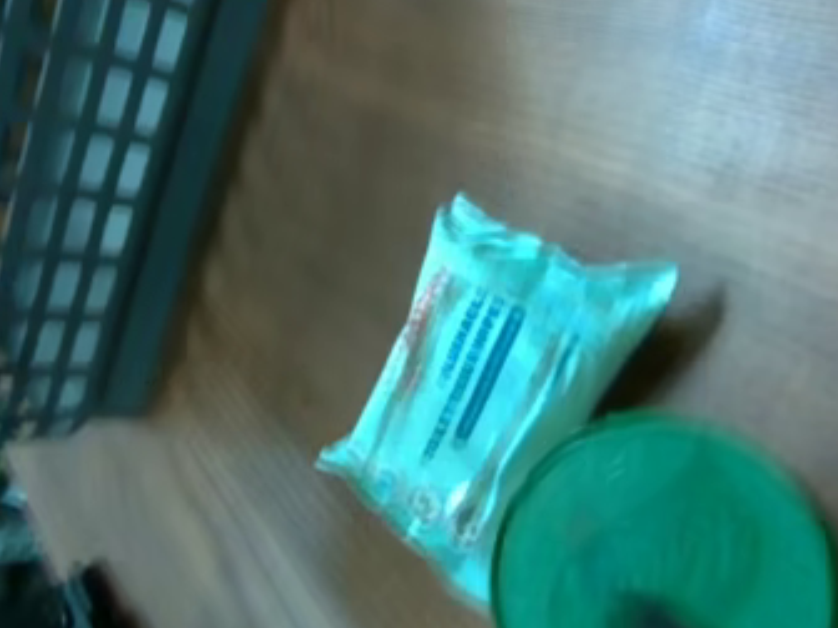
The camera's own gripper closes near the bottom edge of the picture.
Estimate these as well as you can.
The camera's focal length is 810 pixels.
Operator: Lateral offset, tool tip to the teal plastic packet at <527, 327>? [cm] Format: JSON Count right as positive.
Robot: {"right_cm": 5.5}
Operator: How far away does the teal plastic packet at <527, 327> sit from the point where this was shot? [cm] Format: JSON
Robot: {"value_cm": 24.2}
